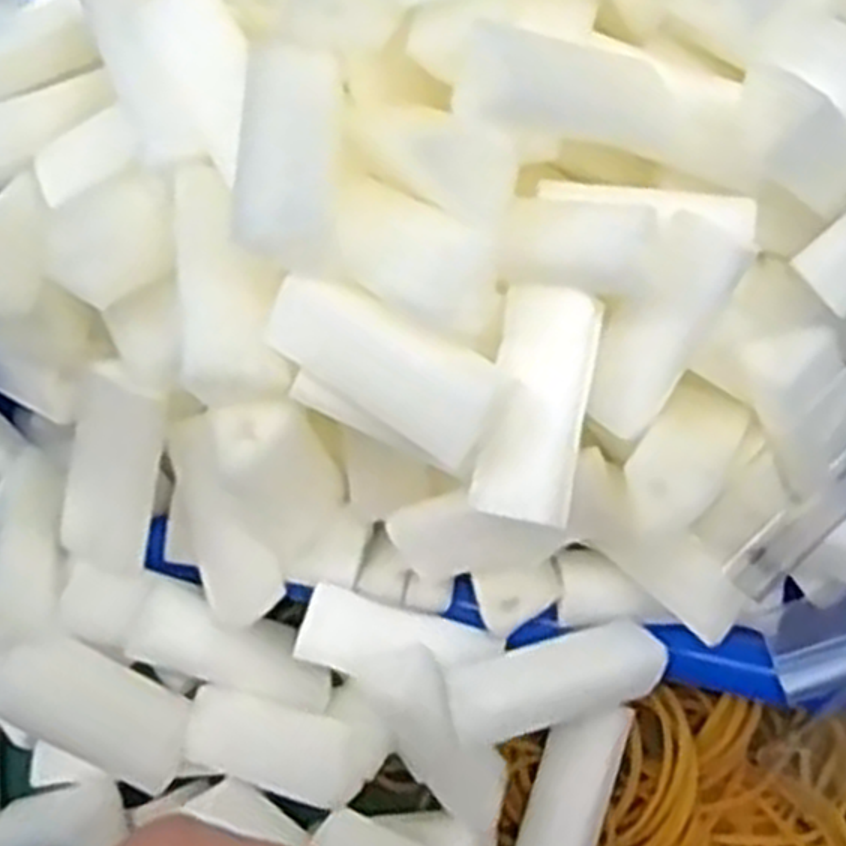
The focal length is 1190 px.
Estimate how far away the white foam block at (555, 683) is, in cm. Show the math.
Edge pixels: (450, 713), (666, 649)
Actual span ≈ 5.0 cm
Apparent span = √((666 - 450)² + (713 - 649)²) = 225 px
Depth = focal length × actual span / apparent span = 1190 × 5.0 / 225 = 26.4 cm
